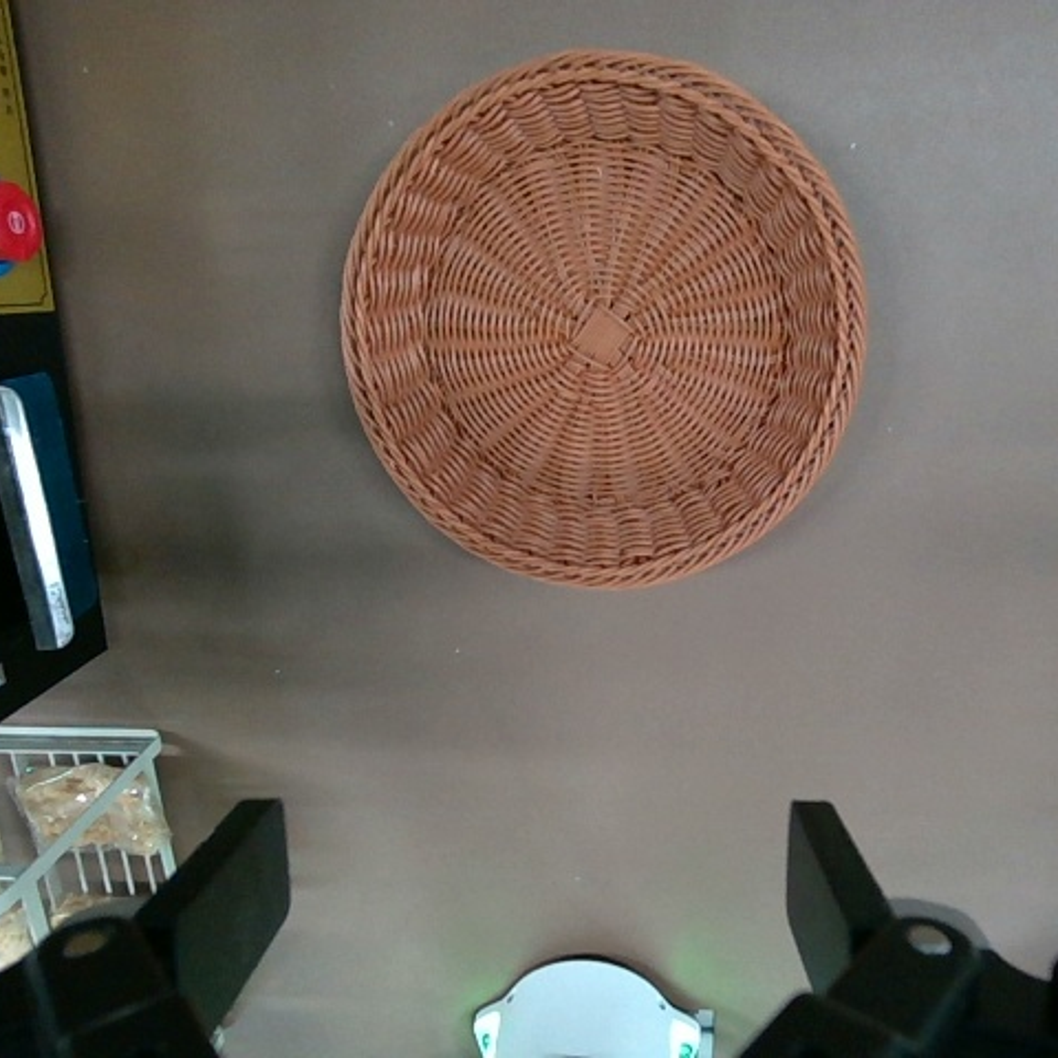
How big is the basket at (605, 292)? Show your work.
True span ≈ 29.2 cm
Edge pixels: (603, 54), (603, 587)
Apparent span = 587 − 54 = 533 px
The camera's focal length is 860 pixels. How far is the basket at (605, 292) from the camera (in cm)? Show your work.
Distance = focal length × true span ÷ apparent span = 860 × 29.2 ÷ 533 = 47.1 cm
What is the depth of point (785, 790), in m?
0.633
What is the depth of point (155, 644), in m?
0.625
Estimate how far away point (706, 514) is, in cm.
53.2
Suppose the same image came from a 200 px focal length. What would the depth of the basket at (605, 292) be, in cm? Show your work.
Distance = focal length × true span ÷ apparent span = 200 × 29.2 ÷ 533 = 11.0 cm
